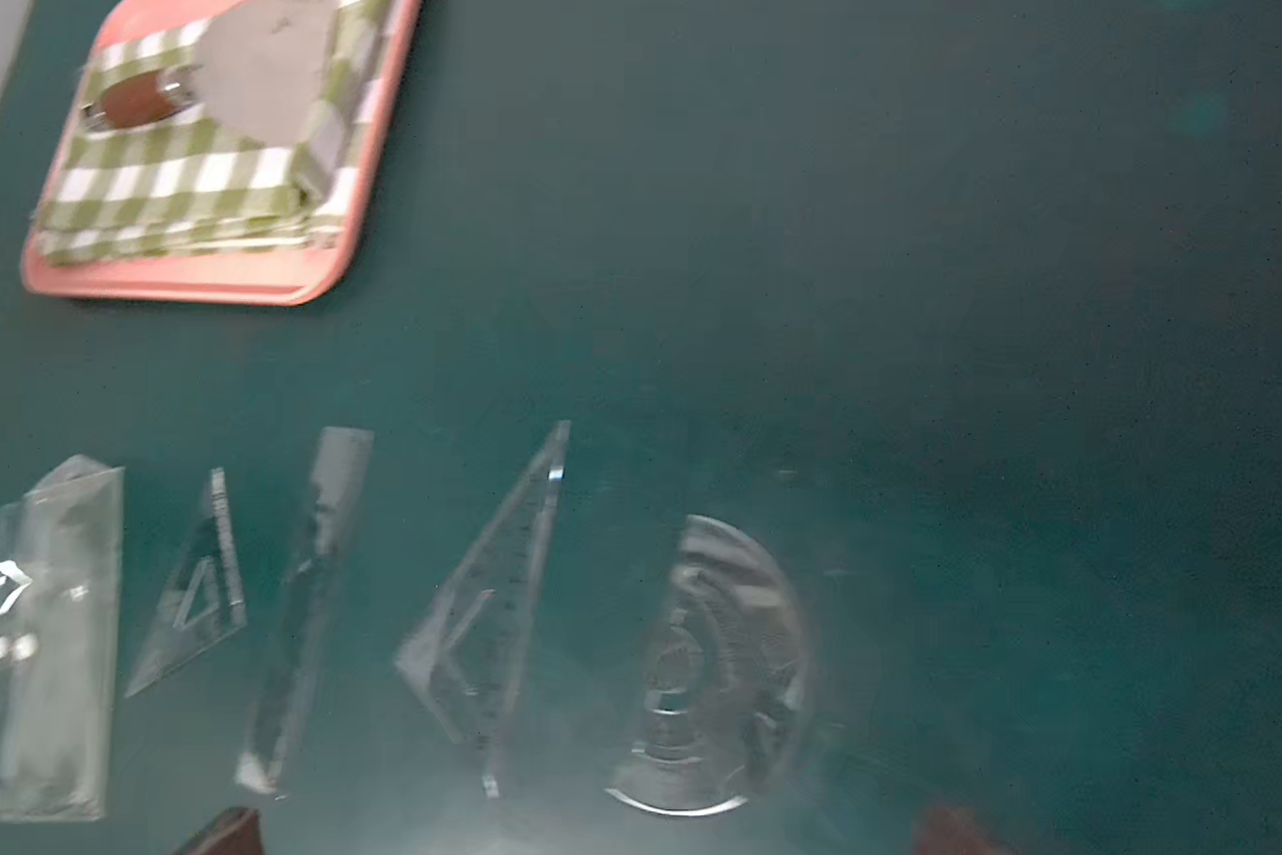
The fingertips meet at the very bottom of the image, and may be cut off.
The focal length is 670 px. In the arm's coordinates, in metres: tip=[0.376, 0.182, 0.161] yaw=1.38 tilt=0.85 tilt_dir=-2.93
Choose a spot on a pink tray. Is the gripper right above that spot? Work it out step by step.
Pink tray: at (273, 276)
Spot straight below the gripper: (760, 764)
Gap right in the picture ≈ -0.252 m
Gap up in the picture ≈ 0.229 m
Picture right, in the arm's axes = (cos(yaw), sin(yaw)) = (cos(1.38), sin(1.38)) = (0.190, 0.982)
Picture up, in the arm's axes = (-sin(yaw), cos(yaw)) = (-0.982, 0.190)
Move = gap right * picture right + gap up * picture up = -0.252 * (0.190, 0.982) + 0.229 * (-0.982, 0.190) = (-0.273, -0.204) m
Target = tip + move = (0.376, 0.182) + (-0.273, -0.204) = (0.103, -0.022) m
Length of the move = sqrt((-0.273)^2 + (-0.204)^2) = 0.341 m
Lined up (within 0.02 m)? 0.341 >= 0.02, so no
